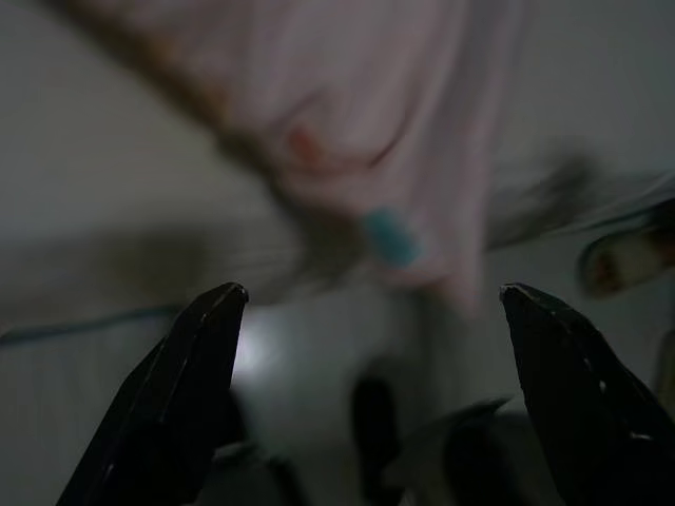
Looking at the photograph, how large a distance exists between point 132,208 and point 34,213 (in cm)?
3.6

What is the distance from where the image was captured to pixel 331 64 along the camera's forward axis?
0.622 feet

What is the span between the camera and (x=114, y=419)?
0.222 feet

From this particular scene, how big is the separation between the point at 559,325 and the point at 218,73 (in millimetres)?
155

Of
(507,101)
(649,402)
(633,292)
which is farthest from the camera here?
(633,292)

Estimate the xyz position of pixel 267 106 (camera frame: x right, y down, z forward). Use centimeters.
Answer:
(-3.1, -5.9, 17.9)

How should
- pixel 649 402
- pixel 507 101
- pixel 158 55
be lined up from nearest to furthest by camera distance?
pixel 649 402 < pixel 158 55 < pixel 507 101

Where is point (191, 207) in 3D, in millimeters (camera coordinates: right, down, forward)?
(-69, -20, 196)

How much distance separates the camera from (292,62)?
0.18 m

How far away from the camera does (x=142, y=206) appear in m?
0.19

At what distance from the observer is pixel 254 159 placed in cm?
19.1

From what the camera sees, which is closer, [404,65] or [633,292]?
[404,65]

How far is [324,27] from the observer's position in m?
0.19

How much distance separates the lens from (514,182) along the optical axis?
28.2cm

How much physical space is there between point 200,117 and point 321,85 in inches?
2.06

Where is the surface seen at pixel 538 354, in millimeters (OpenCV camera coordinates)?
(42, 23, 93)

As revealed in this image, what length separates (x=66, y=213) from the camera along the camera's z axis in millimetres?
176

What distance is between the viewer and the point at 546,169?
0.28 m

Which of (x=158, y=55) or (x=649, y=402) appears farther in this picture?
(x=158, y=55)

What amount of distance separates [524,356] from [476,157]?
0.539ft

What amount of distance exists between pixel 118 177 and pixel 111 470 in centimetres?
13.9

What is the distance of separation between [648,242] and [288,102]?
1.01 metres

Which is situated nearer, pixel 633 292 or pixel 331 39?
pixel 331 39
